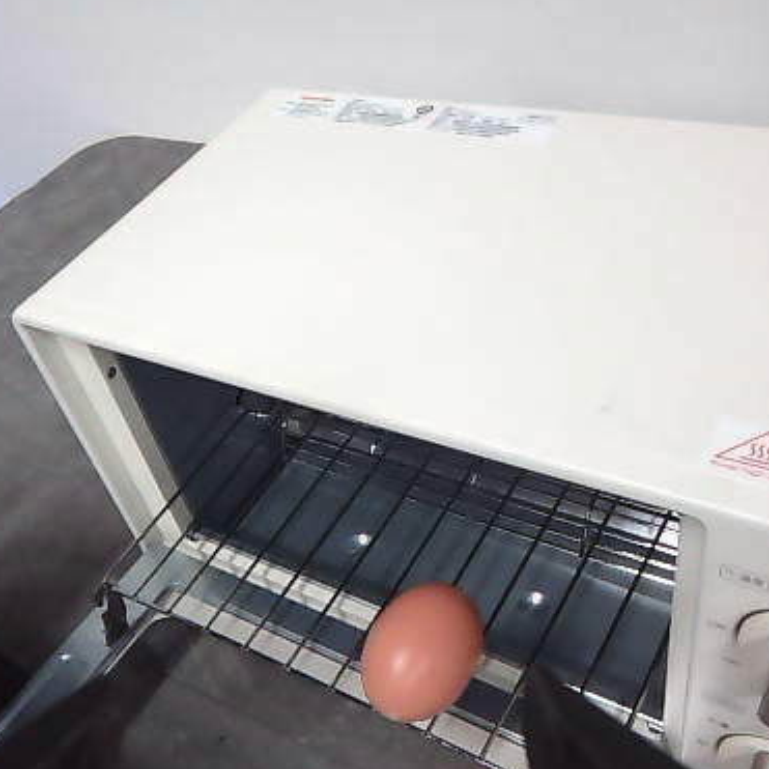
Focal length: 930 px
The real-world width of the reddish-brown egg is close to 0.04 metres.
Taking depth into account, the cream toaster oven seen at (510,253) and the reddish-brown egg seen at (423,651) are 0.16 metres apart.
